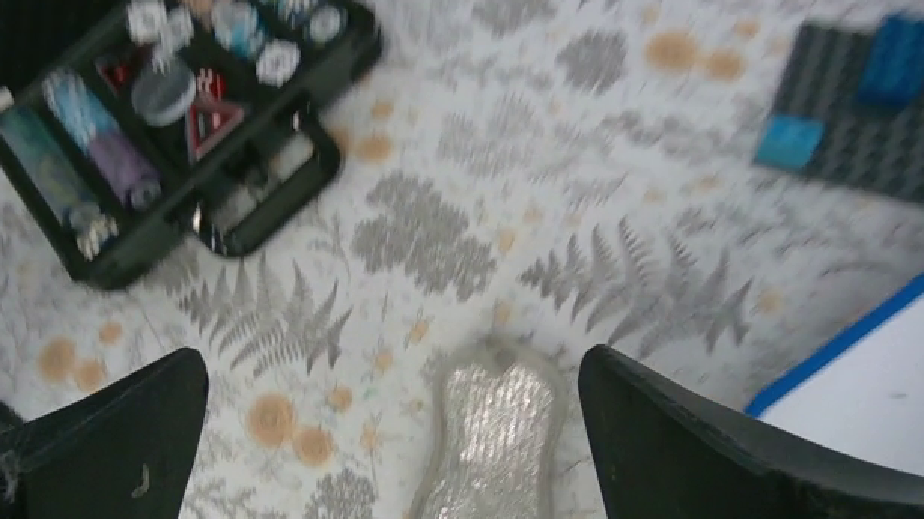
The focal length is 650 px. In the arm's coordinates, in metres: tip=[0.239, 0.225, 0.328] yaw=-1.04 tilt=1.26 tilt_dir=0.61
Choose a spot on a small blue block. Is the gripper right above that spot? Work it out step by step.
Small blue block: at (793, 134)
Where the gripper would land: (514, 475)
Gap right in the image ≈ 0.202 m
Gap up in the image ≈ 0.210 m
Image right, in the arm's axes = (cos(yaw), sin(yaw)) = (cos(-1.04), sin(-1.04)) = (0.506, -0.862)
Image up, in the arm's axes = (-sin(yaw), cos(yaw)) = (0.862, 0.506)
Move = gap right × image right + gap up × image up = 0.202 × (0.506, -0.862) + 0.210 × (0.862, 0.506) = (0.283, -0.068) m
Target = tip + move = (0.239, 0.225) + (0.283, -0.068) = (0.522, 0.157) m
Distance to move = √(0.283² + (-0.068)²) = 0.291 m
Lined up (within 0.02 m)? 0.291 ≥ 0.02, so no
